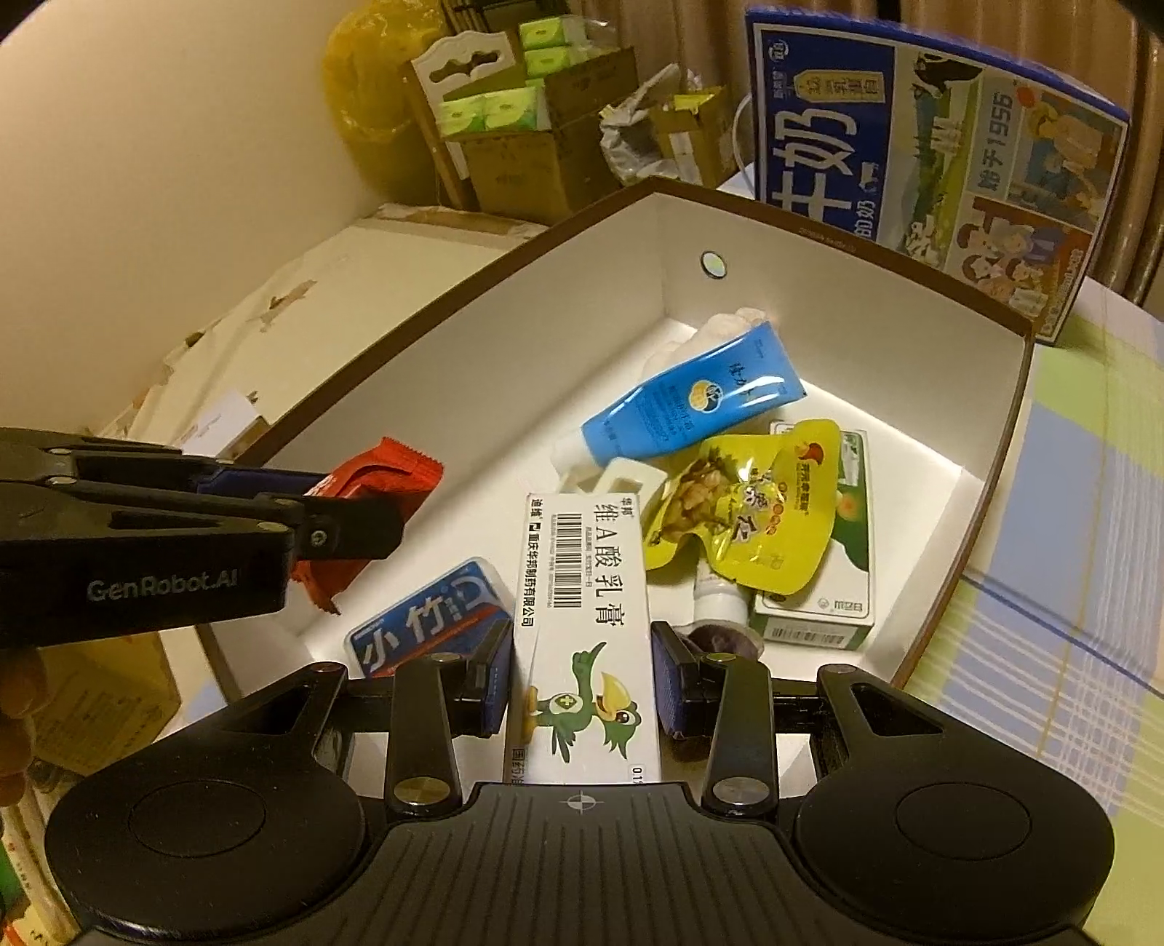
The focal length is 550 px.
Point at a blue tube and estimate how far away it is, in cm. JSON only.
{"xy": [690, 407], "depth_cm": 28.7}
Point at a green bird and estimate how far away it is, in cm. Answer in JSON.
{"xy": [575, 707], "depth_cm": 12.0}
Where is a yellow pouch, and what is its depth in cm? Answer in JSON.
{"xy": [748, 510], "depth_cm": 24.1}
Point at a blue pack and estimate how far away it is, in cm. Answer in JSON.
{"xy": [430, 618], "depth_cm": 24.4}
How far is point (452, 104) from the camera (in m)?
0.904
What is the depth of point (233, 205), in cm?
107.3
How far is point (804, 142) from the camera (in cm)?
28.1
